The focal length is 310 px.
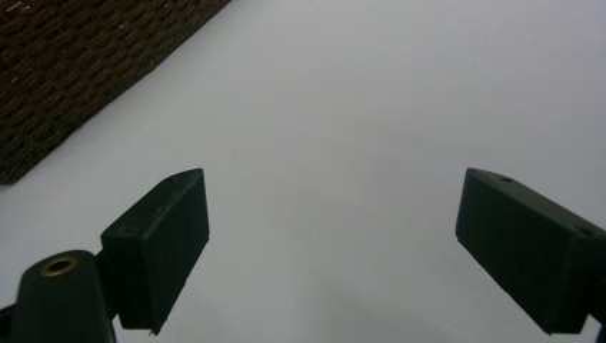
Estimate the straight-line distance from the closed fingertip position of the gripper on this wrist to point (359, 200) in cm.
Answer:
10.1

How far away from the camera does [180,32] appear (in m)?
0.377

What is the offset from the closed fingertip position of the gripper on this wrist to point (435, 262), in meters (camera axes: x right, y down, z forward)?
(0.066, 0.045, 0.063)

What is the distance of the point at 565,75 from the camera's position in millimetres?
225

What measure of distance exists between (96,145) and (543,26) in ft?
1.389

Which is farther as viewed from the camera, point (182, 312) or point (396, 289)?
point (182, 312)

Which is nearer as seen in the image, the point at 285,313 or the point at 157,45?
the point at 285,313

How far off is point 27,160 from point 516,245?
401 millimetres

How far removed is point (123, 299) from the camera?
0.067 m

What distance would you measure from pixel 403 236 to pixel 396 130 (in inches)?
3.31

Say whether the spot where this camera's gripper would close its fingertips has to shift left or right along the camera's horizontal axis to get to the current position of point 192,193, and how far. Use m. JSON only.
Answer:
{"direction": "left", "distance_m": 0.040}

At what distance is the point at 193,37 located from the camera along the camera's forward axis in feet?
1.267

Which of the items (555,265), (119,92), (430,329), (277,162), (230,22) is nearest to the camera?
(555,265)

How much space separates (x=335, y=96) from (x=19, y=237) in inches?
11.68

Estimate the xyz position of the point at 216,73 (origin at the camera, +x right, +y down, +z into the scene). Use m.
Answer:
(-0.092, -0.104, 0.330)

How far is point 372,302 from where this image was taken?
171 millimetres

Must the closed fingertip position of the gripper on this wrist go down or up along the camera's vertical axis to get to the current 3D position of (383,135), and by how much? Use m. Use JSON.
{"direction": "up", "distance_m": 0.034}

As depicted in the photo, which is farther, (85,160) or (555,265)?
(85,160)

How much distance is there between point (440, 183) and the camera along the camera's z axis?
0.201 metres

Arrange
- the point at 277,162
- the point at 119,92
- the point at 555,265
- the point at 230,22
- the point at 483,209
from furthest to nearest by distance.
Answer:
1. the point at 230,22
2. the point at 119,92
3. the point at 277,162
4. the point at 483,209
5. the point at 555,265

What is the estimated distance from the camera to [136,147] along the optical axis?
29.4 cm

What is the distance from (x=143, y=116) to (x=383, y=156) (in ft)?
0.808

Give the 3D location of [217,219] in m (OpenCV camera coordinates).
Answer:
(-0.062, 0.035, 0.227)

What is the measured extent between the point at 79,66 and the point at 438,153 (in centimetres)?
34.6

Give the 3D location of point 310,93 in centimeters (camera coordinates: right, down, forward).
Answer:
(0.8, -6.9, 27.8)

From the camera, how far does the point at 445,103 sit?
23.7cm

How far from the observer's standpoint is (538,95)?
0.221 m
